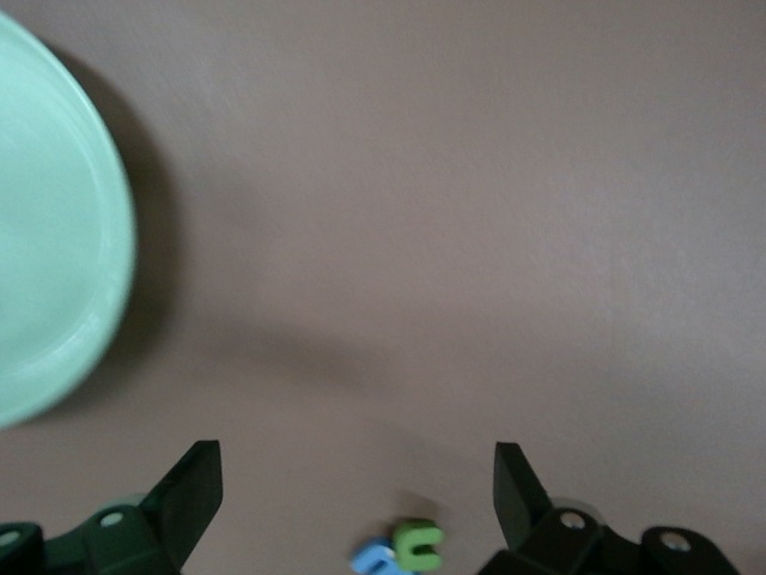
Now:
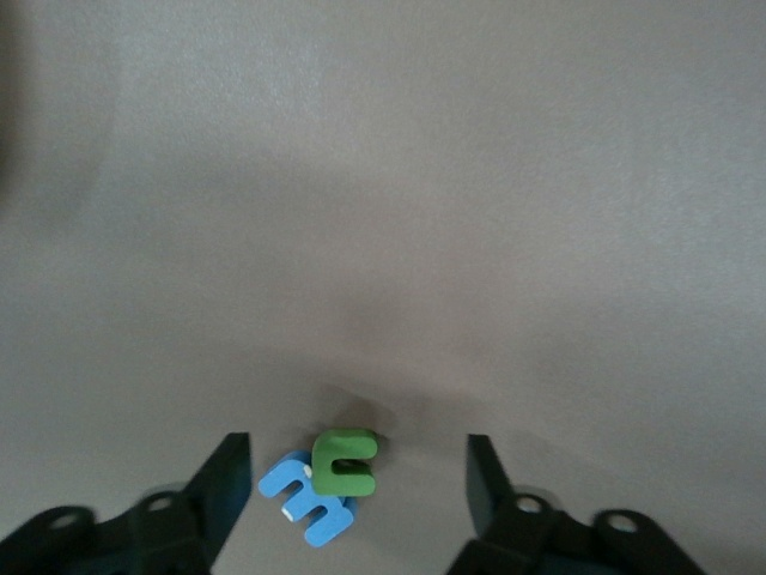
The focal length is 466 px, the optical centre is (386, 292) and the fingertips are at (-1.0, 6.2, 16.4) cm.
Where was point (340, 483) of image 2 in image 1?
[415, 561]
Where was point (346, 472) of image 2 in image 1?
[421, 554]
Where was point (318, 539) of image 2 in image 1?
out of view
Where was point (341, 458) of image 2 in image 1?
[417, 543]
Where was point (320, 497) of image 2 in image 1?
[399, 572]
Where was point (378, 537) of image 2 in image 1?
out of view
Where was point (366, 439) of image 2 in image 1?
[433, 528]
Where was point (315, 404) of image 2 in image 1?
[393, 503]
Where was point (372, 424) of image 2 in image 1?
[435, 516]
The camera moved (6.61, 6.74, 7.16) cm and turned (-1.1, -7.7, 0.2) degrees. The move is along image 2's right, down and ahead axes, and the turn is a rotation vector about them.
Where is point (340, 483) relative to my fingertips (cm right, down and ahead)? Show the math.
Same point in image 1: (415, 561)
Lens distortion: small
Corrected for the turn = (415, 561) rotated by (1.1, 7.7, -0.2) degrees = (479, 554)
Parallax in x = 479 - 340 = 139 px
Pixels from centre = 479 - 386 = 93 px
Depth = (focal length × move right - pixels from centre × move ahead) / parallax = (466 × 6.61 - 93 × 7.16) / 139 = (3080.26 - 665.88) / 139 = 2414.38 / 139 = 17.4 cm
Right of the camera = (x - centre x) × depth / focal length = (340 - 386) × 17.4 / 466 = -1.7 cm
Down from the camera = (y - centre y) × depth / focal length = (483 - 292) × 17.4 / 466 = 7.1 cm
From the fingertips = (right, down, depth) - fingertips = (-1.7, 7.1, 17.4) - (-1.0, 6.2, 16.4) = (-0.7, 0.9, 1.0) cm
Is that point where the fingertips would close? maybe
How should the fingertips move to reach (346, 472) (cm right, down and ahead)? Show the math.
Same point in image 1: (421, 554)
Lens distortion: small
Corrected for the turn = (421, 554) rotated by (1.1, 7.7, -0.2) degrees = (485, 547)
Parallax in x = 485 - 346 = 139 px
Pixels from centre = 485 - 386 = 99 px
Depth = (focal length × move right - pixels from centre × move ahead) / parallax = (466 × 6.61 - 99 × 7.16) / 139 = (3080.26 - 708.84) / 139 = 2371.42 / 139 = 17.1 cm
Right of the camera = (x - centre x) × depth / focal length = (346 - 386) × 17.1 / 466 = -1.5 cm
Down from the camera = (y - centre y) × depth / focal length = (472 - 292) × 17.1 / 466 = 6.6 cm
From the fingertips = (right, down, depth) - fingertips = (-1.5, 6.6, 17.1) - (-1.0, 6.2, 16.4) = (-0.5, 0.4, 0.7) cm
Is that point where the fingertips would close? maybe
